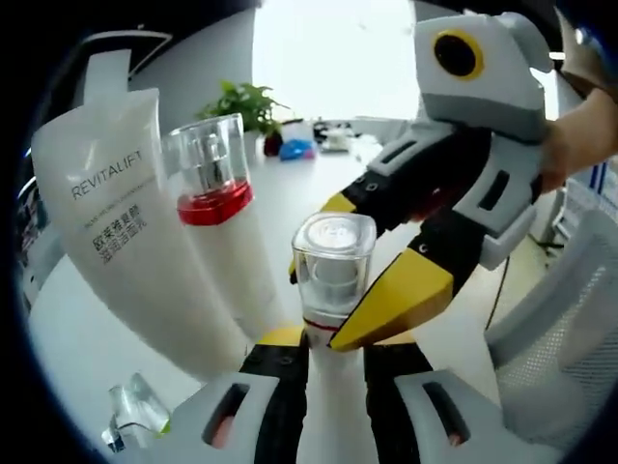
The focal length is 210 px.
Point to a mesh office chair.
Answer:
(560, 328)

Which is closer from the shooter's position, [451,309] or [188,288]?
[188,288]

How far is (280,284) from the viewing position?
0.696 feet

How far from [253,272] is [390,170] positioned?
0.300 ft

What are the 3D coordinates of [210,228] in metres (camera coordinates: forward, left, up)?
(0.084, 0.055, 0.004)

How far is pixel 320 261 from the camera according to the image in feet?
0.220

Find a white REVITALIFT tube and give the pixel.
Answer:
(131, 256)

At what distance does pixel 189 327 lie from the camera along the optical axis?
6.7 cm

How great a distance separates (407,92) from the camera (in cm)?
159.1

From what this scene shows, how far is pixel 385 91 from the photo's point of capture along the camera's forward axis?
5.312 ft

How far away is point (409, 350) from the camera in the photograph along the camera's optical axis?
0.076 metres

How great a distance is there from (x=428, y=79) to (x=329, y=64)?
2.158 metres

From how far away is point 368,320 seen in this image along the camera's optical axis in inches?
2.50

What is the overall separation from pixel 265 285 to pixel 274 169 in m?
0.550

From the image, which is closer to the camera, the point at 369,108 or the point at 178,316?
the point at 178,316

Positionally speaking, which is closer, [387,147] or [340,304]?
[340,304]

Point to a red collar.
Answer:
(217,205)

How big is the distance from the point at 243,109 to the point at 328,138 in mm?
412

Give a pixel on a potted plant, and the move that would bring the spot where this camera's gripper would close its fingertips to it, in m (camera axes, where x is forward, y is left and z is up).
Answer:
[247, 101], offset (0.488, 0.307, 0.569)

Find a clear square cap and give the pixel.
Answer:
(333,263)

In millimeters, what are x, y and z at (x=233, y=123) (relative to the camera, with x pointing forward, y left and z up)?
(82, 48, 57)

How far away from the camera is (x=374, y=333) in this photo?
0.063 m
